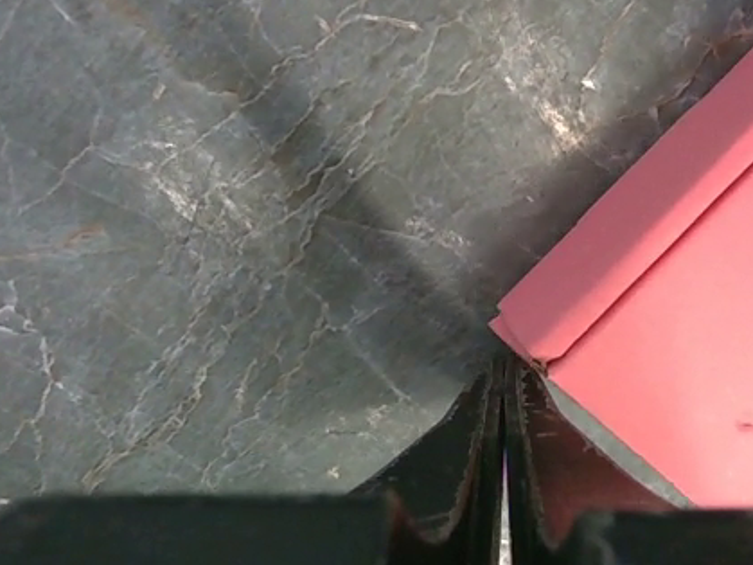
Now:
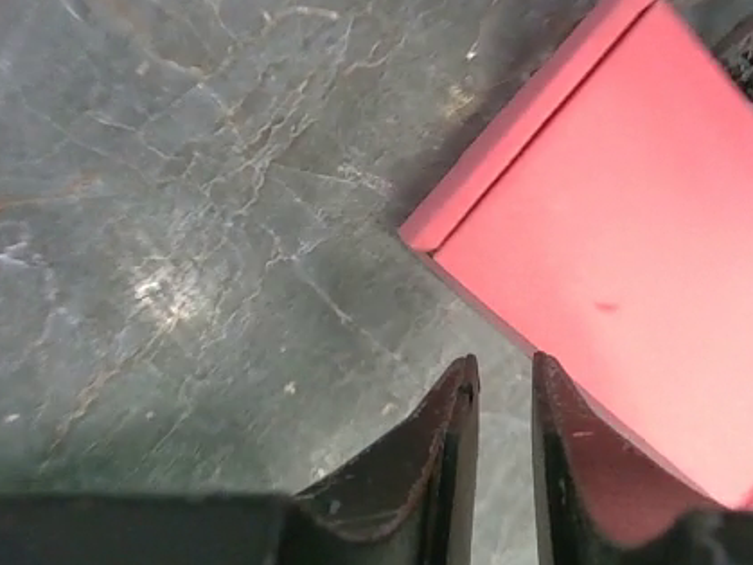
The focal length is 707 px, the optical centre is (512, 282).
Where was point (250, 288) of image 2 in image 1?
[290, 362]
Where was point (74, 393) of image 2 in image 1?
[77, 476]
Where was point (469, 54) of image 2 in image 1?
[585, 81]
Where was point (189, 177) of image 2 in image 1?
[218, 230]
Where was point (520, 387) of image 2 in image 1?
hidden
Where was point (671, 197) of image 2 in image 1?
out of view
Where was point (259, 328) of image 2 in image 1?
[299, 407]
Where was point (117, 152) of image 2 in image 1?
[127, 197]
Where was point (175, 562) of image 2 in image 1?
on the gripper
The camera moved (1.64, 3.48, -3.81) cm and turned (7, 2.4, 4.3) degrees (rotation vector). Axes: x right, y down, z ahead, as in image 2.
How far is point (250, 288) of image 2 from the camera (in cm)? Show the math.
Match in image 1: (290, 362)
Lens distortion: small
Corrected for the turn = (290, 362) rotated by (-7, -2.4, -4.3) degrees = (262, 471)
Shift in y = 471 - 288 = 183 px
Pixels from centre = 471 - 282 = 189 px
Depth = (focal length * move down - pixels from centre * move ahead) / shift = (707 * 3.48 - 189 * (-3.81)) / 183 = (2460.36 - (-720.09)) / 183 = 3180.45 / 183 = 17.4 cm
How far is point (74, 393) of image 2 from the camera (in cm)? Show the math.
Match in image 1: (77, 476)
Lens distortion: small
Corrected for the turn = (77, 476) rotated by (-7, -2.4, -4.3) degrees = (34, 616)
Shift in y = 616 - 393 = 223 px
Pixels from centre = 616 - 282 = 334 px
Depth = (focal length * move down - pixels from centre * move ahead) / shift = (707 * 3.48 - 334 * (-3.81)) / 223 = (2460.36 - (-1272.54)) / 223 = 3732.9 / 223 = 16.7 cm
